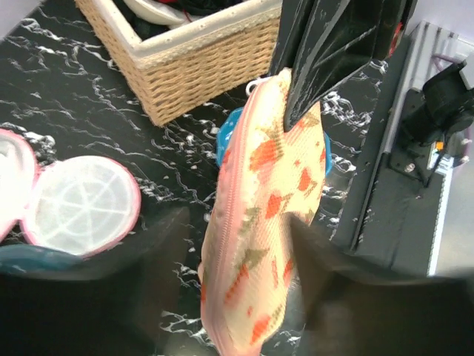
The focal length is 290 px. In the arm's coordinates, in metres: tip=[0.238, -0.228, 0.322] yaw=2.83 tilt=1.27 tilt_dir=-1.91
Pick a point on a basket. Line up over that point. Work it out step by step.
Basket: pixel (200, 74)
Going straight down, the gripper lands at: (234, 218)
Error right in the picture ≈ -0.041 m
Error up in the picture ≈ 0.294 m
Picture right, in the arm's axes = (cos(yaw), sin(yaw)) = (cos(2.83), sin(2.83)) = (-0.952, 0.307)
Picture up, in the arm's axes = (-sin(yaw), cos(yaw)) = (-0.307, -0.952)
Move = error right × picture right + error up × picture up = -0.041 × (-0.952, 0.307) + 0.294 × (-0.307, -0.952) = (-0.051, -0.292) m
Target = tip + move = (0.238, -0.228) + (-0.051, -0.292) = (0.187, -0.520) m
Distance to move = √((-0.051)² + (-0.292)²) = 0.296 m
Lined up before moving (within 0.02 m)? 0.296 ≥ 0.02, so no
